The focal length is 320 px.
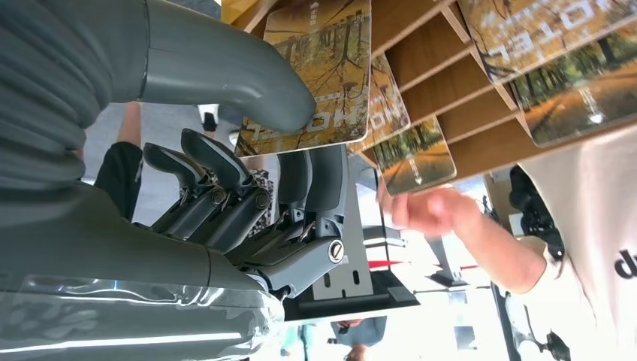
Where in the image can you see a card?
(315,72)

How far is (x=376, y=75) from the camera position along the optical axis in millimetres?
133
